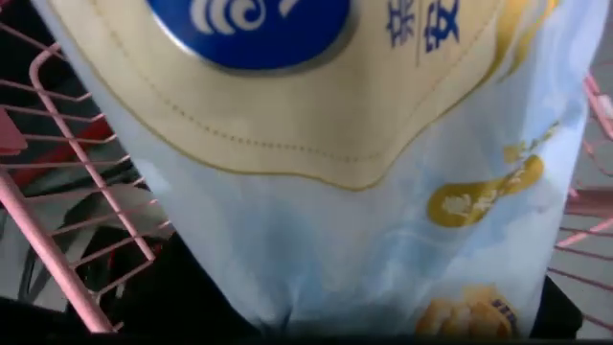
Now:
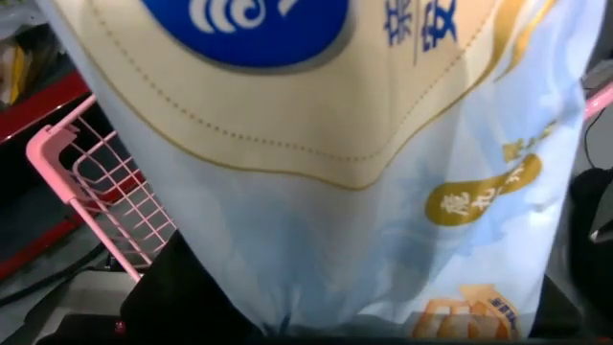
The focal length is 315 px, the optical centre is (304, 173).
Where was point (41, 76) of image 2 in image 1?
out of view
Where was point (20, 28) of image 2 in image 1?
out of view
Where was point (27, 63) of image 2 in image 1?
out of view
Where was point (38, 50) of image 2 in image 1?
out of view
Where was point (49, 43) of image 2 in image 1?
out of view
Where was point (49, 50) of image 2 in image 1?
out of view
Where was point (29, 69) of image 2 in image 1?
out of view
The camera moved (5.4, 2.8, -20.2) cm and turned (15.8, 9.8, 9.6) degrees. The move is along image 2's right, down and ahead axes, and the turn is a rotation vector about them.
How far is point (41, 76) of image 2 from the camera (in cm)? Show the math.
Match in image 1: out of view, so can't triangulate
Depth ≈ 55.2 cm
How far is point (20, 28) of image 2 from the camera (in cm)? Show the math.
Match in image 1: out of view, so can't triangulate
Depth ≈ 49.9 cm
